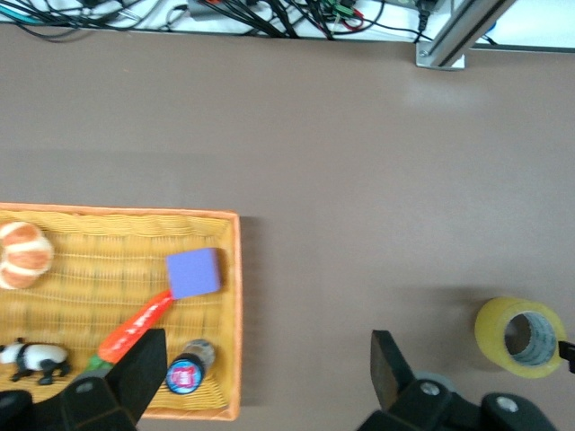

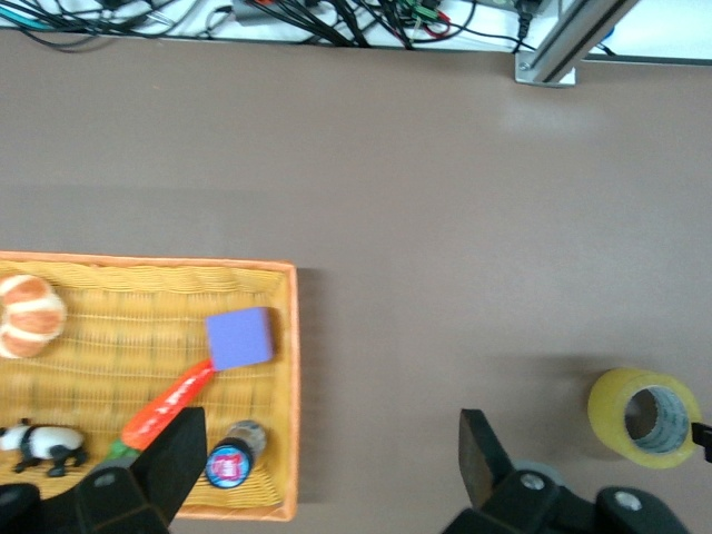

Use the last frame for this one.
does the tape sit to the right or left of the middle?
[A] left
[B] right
[B] right
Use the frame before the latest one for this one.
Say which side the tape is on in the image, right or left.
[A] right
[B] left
[A] right
